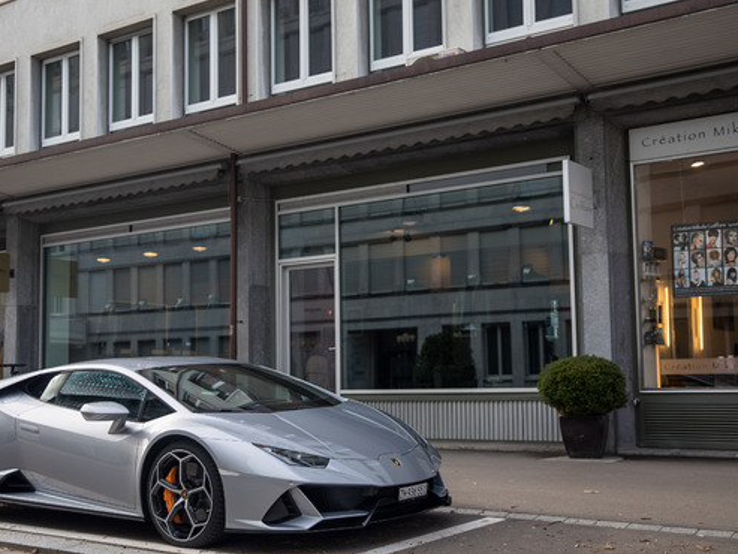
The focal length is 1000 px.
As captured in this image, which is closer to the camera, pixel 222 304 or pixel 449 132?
pixel 449 132

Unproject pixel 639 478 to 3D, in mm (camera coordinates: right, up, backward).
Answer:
(2577, -1917, -9627)

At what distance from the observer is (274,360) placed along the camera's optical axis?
15876mm

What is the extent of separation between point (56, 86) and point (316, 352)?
26.3 feet

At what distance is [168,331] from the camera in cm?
1733

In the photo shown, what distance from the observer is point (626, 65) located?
1132 centimetres

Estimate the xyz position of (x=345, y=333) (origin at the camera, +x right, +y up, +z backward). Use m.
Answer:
(-0.36, -0.85, -15.15)

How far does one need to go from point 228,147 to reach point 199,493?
867 cm

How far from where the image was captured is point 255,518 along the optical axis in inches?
247

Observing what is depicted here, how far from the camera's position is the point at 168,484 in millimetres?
6709

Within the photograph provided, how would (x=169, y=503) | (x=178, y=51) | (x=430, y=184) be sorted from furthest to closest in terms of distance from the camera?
(x=178, y=51)
(x=430, y=184)
(x=169, y=503)

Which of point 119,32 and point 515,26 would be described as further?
point 119,32

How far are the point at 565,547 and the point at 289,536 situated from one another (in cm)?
191

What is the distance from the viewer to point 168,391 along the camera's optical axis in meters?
7.25

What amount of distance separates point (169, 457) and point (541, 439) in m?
7.12

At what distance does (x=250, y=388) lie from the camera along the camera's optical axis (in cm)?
766

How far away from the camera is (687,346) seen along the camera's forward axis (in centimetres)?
1222

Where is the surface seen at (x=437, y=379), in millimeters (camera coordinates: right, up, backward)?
(969, -1446, -14158)

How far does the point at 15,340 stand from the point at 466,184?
9.63 m

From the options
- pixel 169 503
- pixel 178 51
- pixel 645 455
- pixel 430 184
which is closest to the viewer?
pixel 169 503

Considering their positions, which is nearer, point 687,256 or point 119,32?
point 687,256

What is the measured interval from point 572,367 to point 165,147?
6.80 m

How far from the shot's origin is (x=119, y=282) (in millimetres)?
18068
